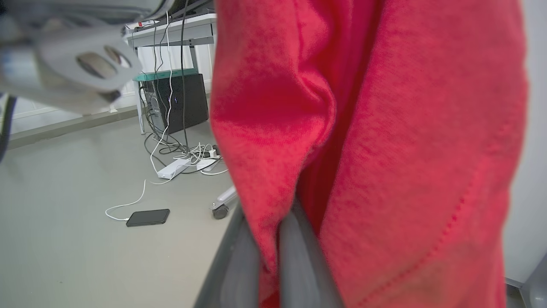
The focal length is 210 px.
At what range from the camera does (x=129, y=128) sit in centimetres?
210.6

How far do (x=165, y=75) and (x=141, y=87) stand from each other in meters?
0.251

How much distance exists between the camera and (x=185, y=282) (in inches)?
25.13

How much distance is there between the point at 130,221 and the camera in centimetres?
89.1

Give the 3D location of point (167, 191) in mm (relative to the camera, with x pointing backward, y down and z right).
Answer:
(-1084, 195, -538)

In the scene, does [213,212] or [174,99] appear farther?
[174,99]

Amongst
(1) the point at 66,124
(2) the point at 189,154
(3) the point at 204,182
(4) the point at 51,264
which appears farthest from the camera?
(1) the point at 66,124

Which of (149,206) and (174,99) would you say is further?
(174,99)

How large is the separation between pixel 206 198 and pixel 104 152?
1.138m

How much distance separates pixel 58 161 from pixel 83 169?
1.178 ft

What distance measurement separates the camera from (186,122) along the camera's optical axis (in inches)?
78.77

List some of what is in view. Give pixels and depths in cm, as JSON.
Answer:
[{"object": "computer tower", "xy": [179, 102], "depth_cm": 184.1}, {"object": "power strip", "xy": [175, 168], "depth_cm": 124.1}, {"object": "black phone", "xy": [147, 217], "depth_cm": 91.0}]

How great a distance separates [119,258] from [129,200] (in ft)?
1.222

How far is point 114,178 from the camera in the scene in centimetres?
122.5

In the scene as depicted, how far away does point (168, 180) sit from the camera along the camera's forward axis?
117.6cm

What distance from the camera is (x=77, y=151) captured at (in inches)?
64.38

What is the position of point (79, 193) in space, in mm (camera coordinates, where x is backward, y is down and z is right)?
(-1100, 220, -1038)

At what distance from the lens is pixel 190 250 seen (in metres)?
0.746
